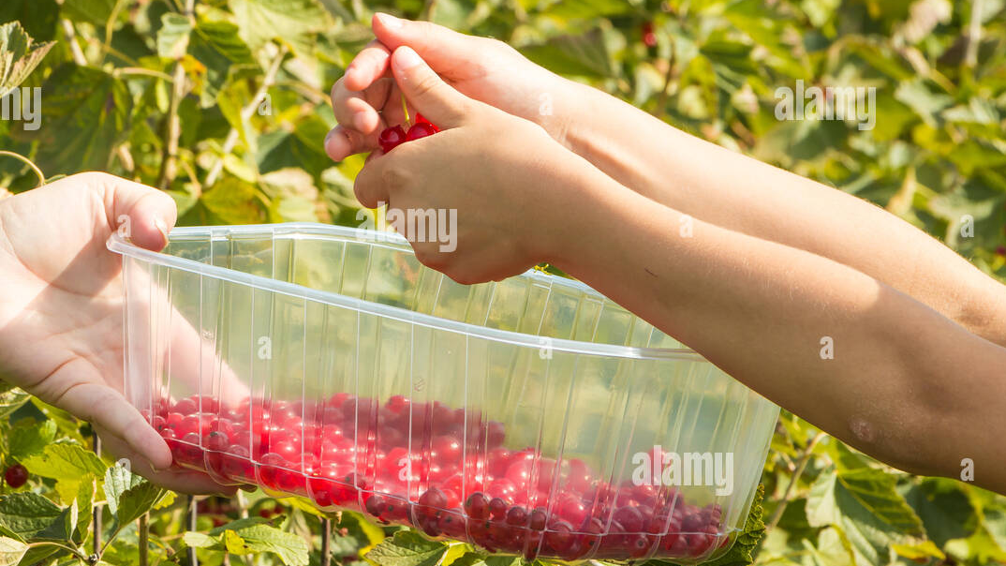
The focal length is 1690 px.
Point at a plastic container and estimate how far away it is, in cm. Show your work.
Location: (436, 394)
Endpoints: (125, 312), (758, 478)
Size in pixels = √((758 - 125)² + (478 - 312)²) = 654 px
True size ≈ 22.5 cm
Distance = focal length × true size / size in pixels = 1690 × 22.5 / 654 = 58.1 cm
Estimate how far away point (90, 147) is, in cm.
75.8
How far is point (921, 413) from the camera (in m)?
0.53
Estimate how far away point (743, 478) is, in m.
0.58
